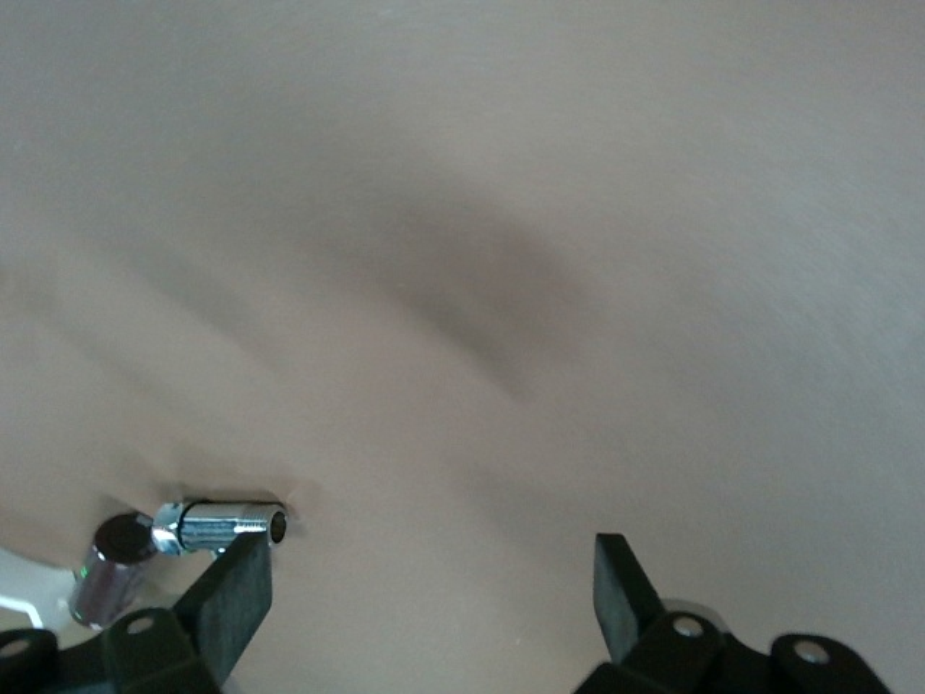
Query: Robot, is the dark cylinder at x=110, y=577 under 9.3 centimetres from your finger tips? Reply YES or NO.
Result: NO.
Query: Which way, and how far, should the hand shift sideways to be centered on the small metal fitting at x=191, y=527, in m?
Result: 0.116 metres to the left.
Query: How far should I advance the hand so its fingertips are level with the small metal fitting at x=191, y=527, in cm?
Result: 8.8 centimetres.
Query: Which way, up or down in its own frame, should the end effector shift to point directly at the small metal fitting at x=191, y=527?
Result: Down.
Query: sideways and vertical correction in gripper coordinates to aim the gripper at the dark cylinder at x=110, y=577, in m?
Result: 0.161 metres to the left, 0.054 metres down.
